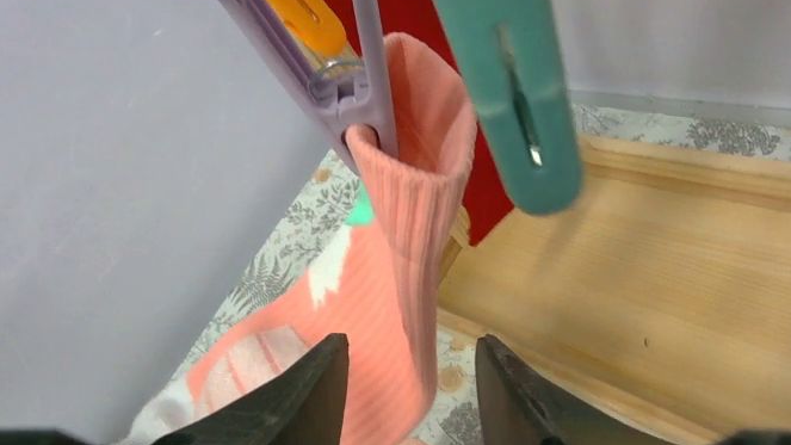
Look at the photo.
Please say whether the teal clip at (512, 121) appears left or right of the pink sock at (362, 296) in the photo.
right
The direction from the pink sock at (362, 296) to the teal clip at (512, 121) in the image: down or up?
up
